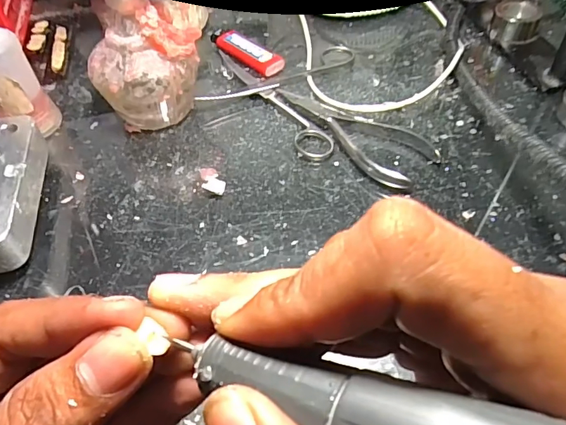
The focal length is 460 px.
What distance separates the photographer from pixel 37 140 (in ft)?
0.985

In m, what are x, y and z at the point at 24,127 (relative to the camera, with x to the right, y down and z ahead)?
(-0.166, -0.055, 0.296)

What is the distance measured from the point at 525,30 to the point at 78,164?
375 millimetres

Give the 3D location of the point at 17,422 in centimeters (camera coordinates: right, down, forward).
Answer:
(-6.2, 4.9, 10.8)

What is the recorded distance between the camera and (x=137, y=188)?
307 millimetres

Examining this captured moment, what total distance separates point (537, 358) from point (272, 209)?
222 millimetres

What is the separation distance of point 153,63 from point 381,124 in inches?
6.48

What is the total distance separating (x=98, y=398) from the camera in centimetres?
11.3

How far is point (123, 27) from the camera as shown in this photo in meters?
0.300

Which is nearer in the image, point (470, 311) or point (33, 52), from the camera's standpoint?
point (470, 311)

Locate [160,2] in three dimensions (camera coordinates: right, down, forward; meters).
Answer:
(-0.105, -0.180, 0.396)

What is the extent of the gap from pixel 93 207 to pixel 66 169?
1.93 inches

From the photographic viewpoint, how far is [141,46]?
0.298m

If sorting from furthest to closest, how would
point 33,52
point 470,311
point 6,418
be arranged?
point 33,52 → point 6,418 → point 470,311

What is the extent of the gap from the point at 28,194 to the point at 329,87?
9.06 inches

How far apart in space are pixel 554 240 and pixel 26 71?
35.7 centimetres

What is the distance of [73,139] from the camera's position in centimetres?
34.6

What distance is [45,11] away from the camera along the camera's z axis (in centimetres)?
47.1

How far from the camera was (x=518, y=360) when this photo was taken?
0.078 metres

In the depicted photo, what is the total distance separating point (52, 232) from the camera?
289mm

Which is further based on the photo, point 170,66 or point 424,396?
point 170,66

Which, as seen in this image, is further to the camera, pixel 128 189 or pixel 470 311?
pixel 128 189

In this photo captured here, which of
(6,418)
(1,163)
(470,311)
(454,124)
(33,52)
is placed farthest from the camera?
(33,52)
